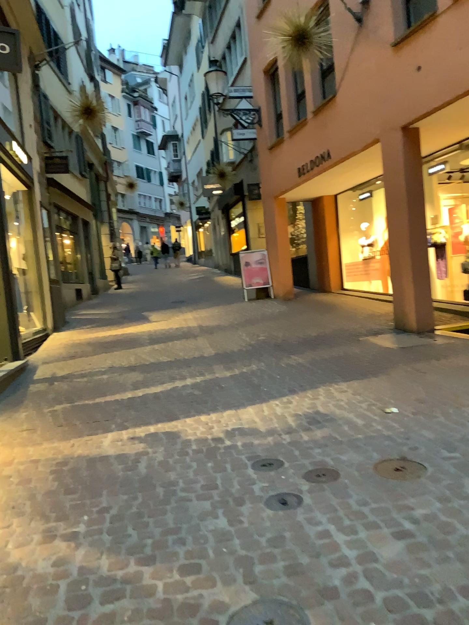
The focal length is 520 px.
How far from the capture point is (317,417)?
3.77 m

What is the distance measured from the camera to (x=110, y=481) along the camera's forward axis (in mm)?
2939

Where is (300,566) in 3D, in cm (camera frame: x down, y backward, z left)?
(104, -206, -27)

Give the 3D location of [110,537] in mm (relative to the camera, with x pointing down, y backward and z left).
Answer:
(1050, -2348, 560)

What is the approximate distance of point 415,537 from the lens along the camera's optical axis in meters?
2.17

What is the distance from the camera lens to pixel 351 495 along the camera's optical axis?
2572 mm

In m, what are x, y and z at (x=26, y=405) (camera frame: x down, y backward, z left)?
(0.90, -4.68, 1.87)

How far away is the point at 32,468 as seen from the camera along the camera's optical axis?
10.5 ft

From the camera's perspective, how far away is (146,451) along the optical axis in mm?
3350

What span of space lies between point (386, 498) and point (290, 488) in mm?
482

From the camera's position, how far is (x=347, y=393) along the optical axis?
169 inches

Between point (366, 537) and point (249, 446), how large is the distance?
1.22m

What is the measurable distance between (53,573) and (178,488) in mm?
820

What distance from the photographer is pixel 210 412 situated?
408 cm

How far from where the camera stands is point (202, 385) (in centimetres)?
484

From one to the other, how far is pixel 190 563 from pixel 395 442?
163 centimetres
